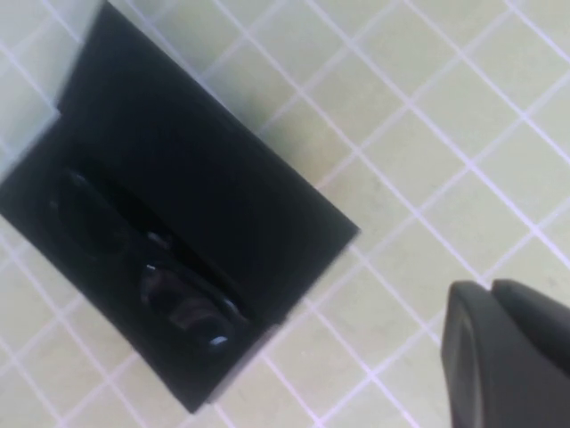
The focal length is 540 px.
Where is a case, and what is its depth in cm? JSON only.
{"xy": [206, 187], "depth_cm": 27.3}
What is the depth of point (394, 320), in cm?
31.3
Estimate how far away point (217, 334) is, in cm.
27.7
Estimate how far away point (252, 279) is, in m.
0.271
